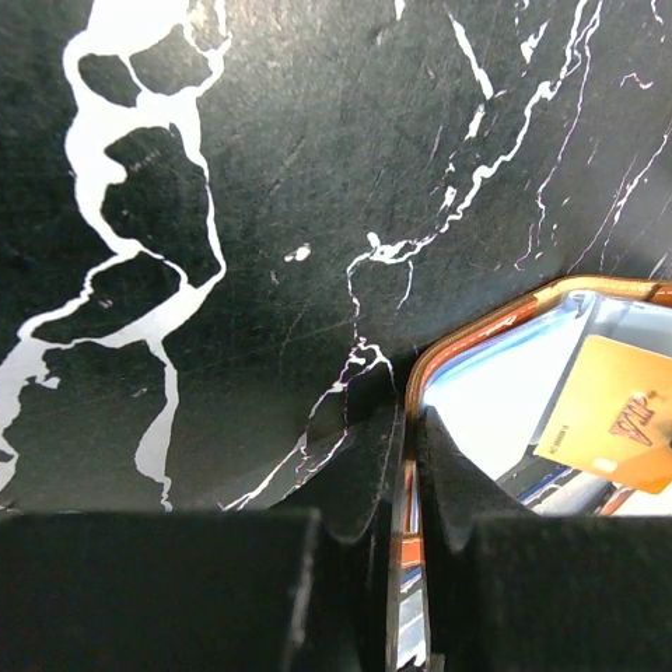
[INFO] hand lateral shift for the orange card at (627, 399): 7.6 centimetres to the right
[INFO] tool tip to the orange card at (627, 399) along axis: 2.7 centimetres
